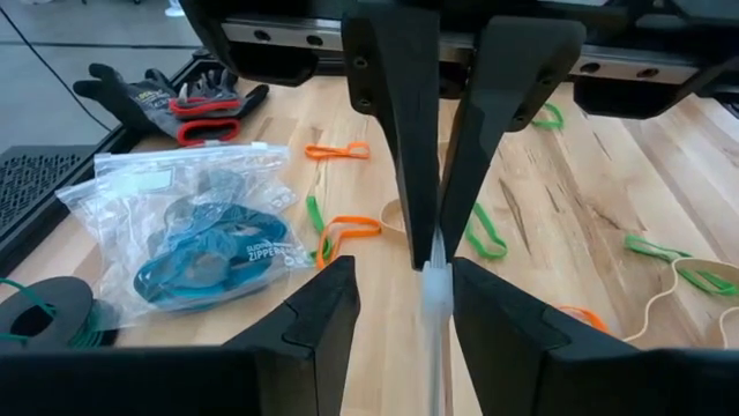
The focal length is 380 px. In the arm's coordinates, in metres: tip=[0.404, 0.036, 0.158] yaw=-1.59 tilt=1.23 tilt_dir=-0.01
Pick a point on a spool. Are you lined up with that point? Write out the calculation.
Spool: at (50, 333)
Where the gripper would land if it went straight down: below the picture
Offset right in the picture: about -0.217 m
Offset up in the picture: about 0.057 m
Picture right, in the arm's axes = (cos(yaw), sin(yaw)) = (cos(-1.59), sin(-1.59)) = (-0.019, -1.000)
Picture up, in the arm's axes = (-sin(yaw), cos(yaw)) = (1.000, -0.019)
Move = offset right * picture right + offset up * picture up = -0.217 * (-0.019, -1.000) + 0.057 * (1.000, -0.019) = (0.061, 0.216) m
Target = tip + move = (0.404, 0.036) + (0.061, 0.216) = (0.465, 0.252) m
Length of the move = sqrt(0.061^2 + 0.216^2) = 0.224 m
Lined up (within 0.02 m)? 0.224 >= 0.02, so no
